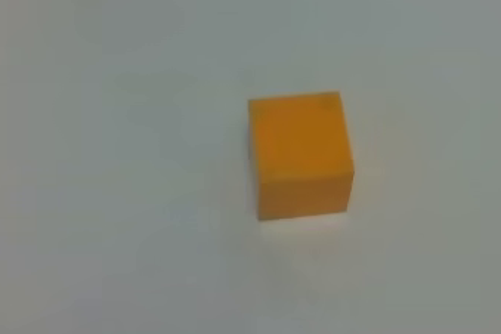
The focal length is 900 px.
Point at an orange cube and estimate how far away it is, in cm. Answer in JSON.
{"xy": [302, 155], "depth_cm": 36.0}
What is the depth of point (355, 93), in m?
0.42
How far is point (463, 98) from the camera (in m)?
0.42
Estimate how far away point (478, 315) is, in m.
0.37
